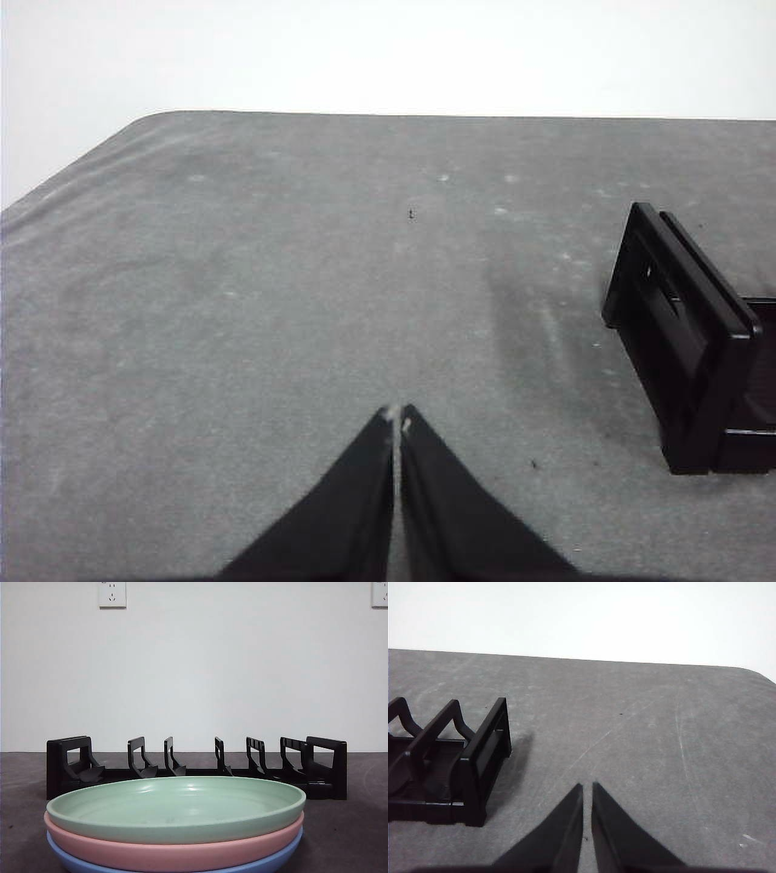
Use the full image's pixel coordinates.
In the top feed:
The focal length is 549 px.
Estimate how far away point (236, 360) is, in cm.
31.5
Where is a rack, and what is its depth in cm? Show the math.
Pixel: (691, 352)
Endpoints: (688, 235), (688, 474)
Size in the image = 474 − 235 = 239 px
True size ≈ 11.1 cm
Distance from the camera = focal length × true size / size in the image = 549 × 11.1 / 239 = 25.5 cm
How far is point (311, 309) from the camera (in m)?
0.356
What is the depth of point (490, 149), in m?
0.599
